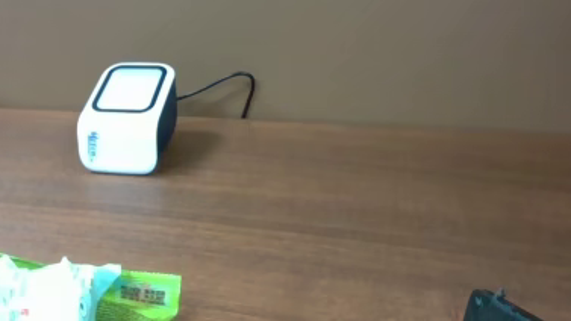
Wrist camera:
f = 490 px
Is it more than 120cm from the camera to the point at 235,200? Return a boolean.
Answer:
false
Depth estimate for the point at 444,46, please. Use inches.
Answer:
~22.7in
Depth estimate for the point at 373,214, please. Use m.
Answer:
~0.455m
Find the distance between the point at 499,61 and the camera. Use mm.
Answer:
~578mm
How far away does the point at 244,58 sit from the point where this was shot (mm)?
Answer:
~608mm
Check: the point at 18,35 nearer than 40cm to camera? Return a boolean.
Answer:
false
